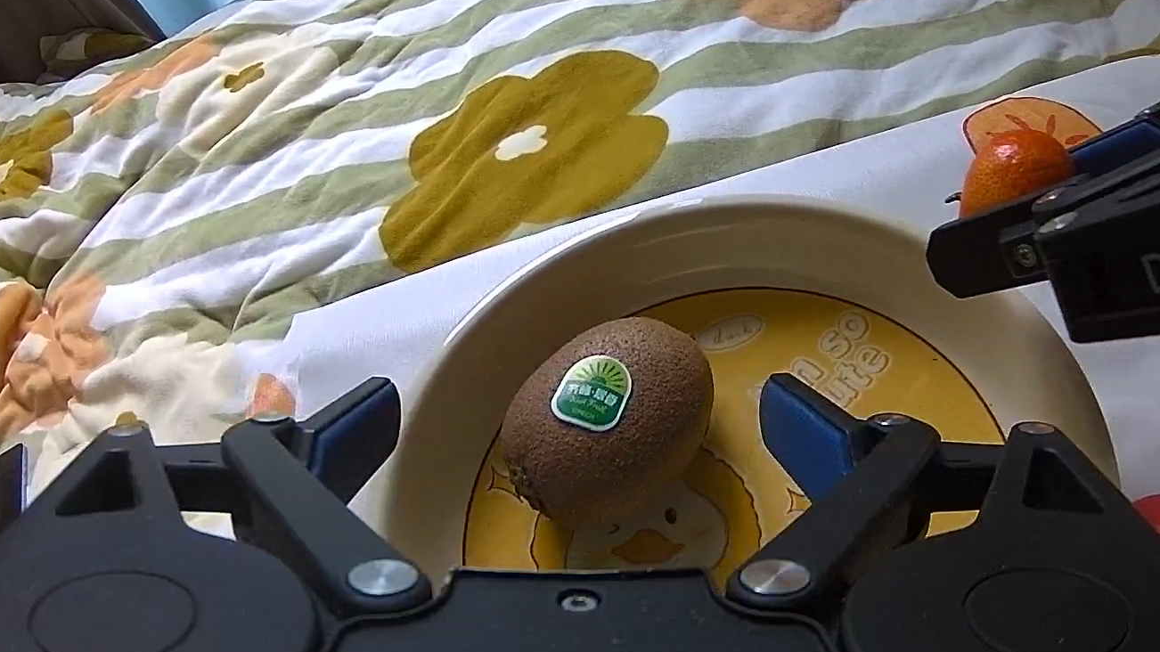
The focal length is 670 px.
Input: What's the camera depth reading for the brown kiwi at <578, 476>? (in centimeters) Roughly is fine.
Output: 15
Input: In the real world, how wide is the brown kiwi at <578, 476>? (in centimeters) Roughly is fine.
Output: 6
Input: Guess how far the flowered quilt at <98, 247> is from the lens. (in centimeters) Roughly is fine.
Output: 64
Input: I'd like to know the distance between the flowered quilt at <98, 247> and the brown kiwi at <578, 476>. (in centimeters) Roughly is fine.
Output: 75
